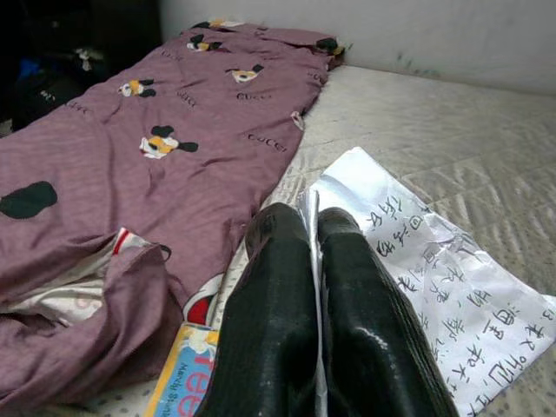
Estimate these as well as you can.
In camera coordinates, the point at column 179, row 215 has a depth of 23.7 inches.
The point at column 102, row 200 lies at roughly 24.7 inches from the camera.
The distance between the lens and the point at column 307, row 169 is 30.7 inches.
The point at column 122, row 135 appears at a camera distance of 31.9 inches.
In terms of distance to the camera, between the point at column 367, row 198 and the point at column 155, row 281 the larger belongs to the point at column 155, row 281.
